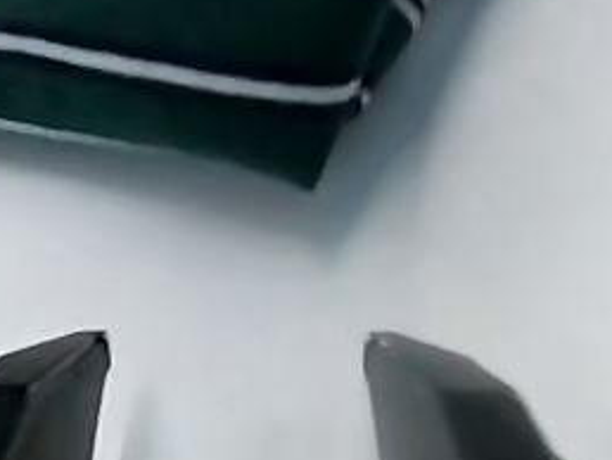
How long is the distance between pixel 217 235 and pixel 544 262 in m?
0.054

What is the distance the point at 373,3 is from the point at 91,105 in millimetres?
51

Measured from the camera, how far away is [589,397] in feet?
0.353

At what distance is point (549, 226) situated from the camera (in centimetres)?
11.7

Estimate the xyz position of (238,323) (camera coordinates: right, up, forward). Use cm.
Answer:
(-1.2, -1.6, 12.3)

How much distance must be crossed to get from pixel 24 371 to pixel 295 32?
0.219 ft

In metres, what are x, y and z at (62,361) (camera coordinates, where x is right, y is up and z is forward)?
(-0.027, -0.015, 0.078)

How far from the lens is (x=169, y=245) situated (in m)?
0.131

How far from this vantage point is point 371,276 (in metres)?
0.120

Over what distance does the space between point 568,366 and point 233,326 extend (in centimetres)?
5.2

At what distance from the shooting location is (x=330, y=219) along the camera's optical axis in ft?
0.409

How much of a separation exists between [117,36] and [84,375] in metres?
0.062

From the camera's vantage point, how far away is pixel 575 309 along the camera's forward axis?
0.368 ft

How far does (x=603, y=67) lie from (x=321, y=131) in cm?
4.6

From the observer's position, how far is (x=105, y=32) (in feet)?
0.397

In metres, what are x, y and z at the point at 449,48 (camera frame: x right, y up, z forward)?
(0.024, 0.031, 0.129)

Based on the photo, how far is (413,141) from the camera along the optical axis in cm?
12.5

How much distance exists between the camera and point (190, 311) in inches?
4.94
